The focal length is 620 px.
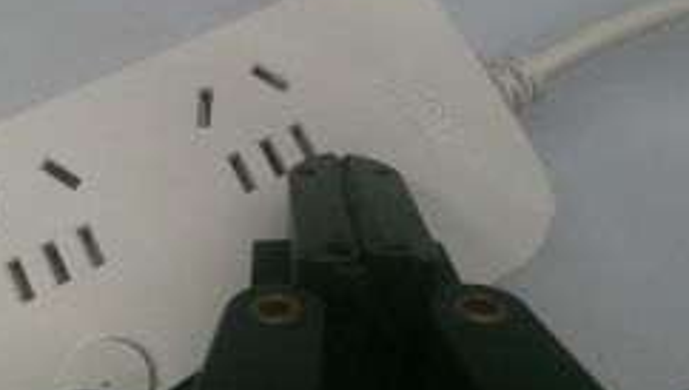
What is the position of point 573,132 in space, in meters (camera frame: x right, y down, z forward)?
(0.056, -0.016, 0.161)

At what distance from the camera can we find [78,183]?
4.09 inches

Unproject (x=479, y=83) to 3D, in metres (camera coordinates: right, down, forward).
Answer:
(0.026, -0.022, 0.124)

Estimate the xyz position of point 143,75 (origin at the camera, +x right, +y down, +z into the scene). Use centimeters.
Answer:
(-3.7, -2.2, 11.1)

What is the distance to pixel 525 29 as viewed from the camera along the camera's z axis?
16.6 centimetres

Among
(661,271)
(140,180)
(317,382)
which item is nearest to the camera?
(317,382)

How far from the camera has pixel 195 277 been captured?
10.4 cm

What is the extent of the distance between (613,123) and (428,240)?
105mm

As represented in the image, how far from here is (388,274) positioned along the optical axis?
0.075m

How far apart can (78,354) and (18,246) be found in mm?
21

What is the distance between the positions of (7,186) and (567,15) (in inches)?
5.64

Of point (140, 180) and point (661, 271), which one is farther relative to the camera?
point (661, 271)

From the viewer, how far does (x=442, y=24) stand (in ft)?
0.413

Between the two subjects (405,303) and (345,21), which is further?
(345,21)

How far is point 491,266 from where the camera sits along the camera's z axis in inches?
4.56

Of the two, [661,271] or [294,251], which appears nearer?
[294,251]

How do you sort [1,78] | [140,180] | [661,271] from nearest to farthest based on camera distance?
[140,180] → [1,78] → [661,271]

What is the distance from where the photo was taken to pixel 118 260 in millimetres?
102

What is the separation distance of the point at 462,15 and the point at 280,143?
0.076 metres

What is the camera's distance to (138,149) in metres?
0.107

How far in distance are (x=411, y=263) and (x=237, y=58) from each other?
6.0 centimetres

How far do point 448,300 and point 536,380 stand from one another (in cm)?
1.4

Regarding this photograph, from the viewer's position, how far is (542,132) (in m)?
0.159
